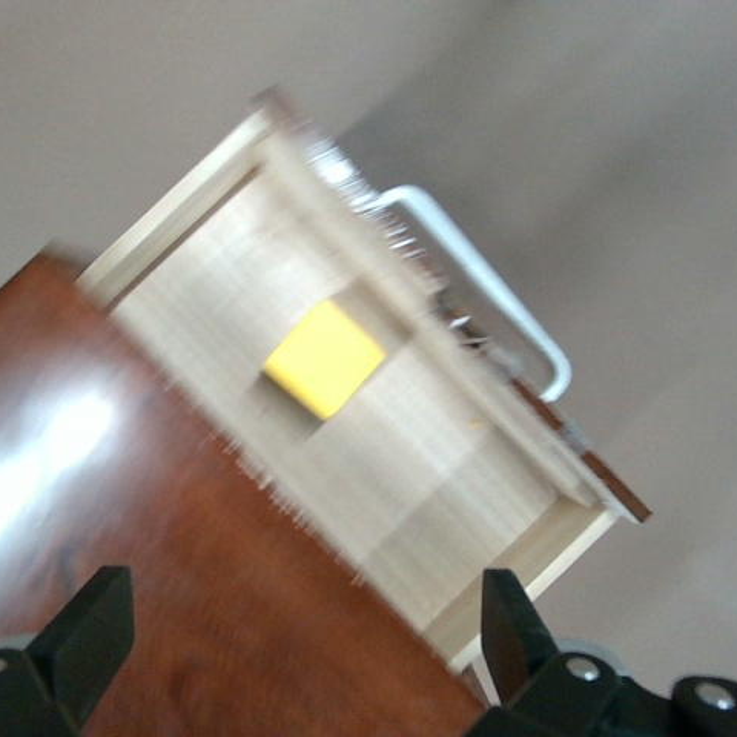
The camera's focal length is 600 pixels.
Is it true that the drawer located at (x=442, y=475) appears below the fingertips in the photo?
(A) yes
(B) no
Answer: B
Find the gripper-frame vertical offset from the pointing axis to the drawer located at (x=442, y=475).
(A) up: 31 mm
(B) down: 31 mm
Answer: B
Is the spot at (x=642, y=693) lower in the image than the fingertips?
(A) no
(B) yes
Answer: B
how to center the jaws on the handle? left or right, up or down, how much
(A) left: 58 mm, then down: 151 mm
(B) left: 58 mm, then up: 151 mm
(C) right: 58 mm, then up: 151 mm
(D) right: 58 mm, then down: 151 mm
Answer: C
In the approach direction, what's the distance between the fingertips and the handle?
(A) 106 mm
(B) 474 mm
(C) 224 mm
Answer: C
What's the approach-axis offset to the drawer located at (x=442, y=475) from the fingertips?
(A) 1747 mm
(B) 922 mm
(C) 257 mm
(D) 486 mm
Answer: C
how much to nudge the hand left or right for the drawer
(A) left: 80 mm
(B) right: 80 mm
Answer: B
